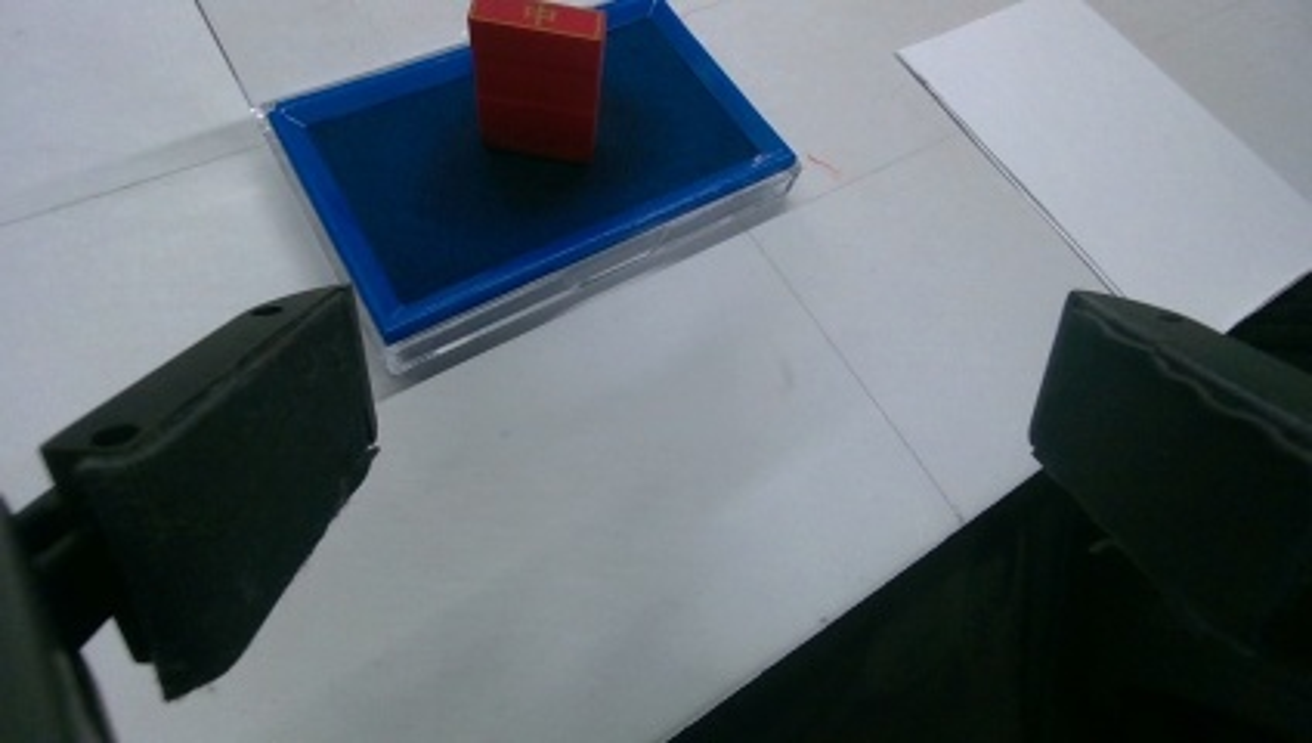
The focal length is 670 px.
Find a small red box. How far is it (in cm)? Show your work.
Location: (533, 75)
Endpoints: (478, 82), (601, 82)
Span in pixels = 601 - 478 = 123 px
Real span ≈ 3.3 cm
Distance = focal length * real span / span in pixels = 670 * 3.3 / 123 = 18.0 cm
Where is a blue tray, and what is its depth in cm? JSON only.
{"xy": [450, 202], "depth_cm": 18.6}
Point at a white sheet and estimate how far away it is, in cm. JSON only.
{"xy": [1118, 159], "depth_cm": 25.2}
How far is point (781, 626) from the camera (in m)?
0.164
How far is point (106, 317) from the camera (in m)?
0.172
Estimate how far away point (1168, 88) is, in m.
0.273
